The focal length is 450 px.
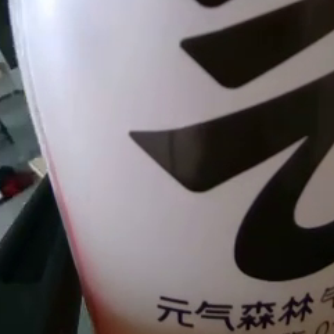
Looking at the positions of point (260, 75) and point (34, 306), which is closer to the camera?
point (260, 75)

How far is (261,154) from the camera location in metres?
0.058

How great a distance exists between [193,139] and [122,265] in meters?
0.026

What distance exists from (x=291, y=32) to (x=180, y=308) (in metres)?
0.046

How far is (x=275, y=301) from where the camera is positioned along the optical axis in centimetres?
7.2

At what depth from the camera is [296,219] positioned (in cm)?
6.4

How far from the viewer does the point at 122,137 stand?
5.9 cm

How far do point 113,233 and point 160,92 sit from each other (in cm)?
2.5

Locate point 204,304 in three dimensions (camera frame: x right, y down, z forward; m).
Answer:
(0.006, 0.022, 0.072)

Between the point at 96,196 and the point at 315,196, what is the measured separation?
0.031 meters

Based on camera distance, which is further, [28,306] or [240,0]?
[28,306]

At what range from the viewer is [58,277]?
0.085m

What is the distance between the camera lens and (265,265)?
0.068 metres

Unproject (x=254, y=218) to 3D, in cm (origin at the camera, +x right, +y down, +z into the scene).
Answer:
(1.2, 0.7, 6.3)

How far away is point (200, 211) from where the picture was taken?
63 millimetres

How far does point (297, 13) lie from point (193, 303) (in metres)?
0.046

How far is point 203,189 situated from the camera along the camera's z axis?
2.40 inches

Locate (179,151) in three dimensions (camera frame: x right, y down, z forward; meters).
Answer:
(0.002, -0.002, 0.058)

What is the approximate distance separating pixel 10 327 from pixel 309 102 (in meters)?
0.058

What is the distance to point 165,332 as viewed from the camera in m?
0.077
